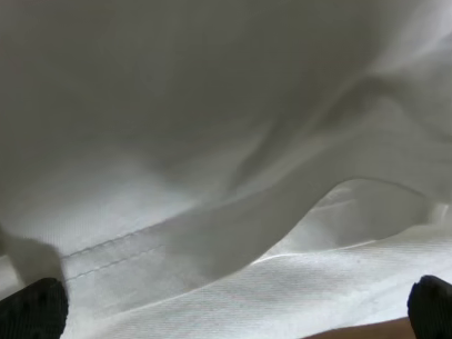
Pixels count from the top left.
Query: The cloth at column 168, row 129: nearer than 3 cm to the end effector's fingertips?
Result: nope
